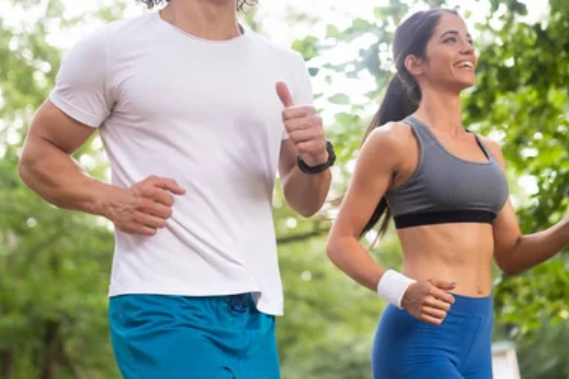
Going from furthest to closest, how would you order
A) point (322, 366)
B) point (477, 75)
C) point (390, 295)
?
point (322, 366)
point (477, 75)
point (390, 295)

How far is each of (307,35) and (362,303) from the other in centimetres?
1711

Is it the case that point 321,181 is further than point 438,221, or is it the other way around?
point 438,221

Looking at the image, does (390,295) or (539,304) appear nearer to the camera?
(390,295)

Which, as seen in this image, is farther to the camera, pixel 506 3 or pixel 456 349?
pixel 506 3

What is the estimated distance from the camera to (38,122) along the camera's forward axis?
2738mm

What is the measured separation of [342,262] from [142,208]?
0.99 metres

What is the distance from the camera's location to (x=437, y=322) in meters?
2.98

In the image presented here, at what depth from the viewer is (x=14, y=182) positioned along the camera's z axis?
15.4 m

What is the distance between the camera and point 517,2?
6.58 metres

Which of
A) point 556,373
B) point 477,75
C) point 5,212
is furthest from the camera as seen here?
point 556,373

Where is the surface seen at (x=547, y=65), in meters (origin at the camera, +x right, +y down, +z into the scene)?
(1.93, -0.91, 7.48)

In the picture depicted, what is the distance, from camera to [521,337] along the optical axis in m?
8.51

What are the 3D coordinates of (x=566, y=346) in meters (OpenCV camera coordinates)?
(8.38, 4.67, 30.39)

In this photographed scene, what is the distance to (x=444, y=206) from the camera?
3.43 m

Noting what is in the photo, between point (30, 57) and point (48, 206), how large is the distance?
3.21 meters

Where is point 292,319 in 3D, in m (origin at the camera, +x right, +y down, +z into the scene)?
(0.17, 2.65, 20.93)

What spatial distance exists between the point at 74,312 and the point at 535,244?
16.7 metres

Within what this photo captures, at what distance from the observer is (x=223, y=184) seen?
2.64 metres

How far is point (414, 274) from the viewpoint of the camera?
338 centimetres

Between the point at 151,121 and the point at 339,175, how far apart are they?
36.6 feet

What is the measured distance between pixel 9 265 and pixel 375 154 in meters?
16.9

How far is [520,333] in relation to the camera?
28.0 feet
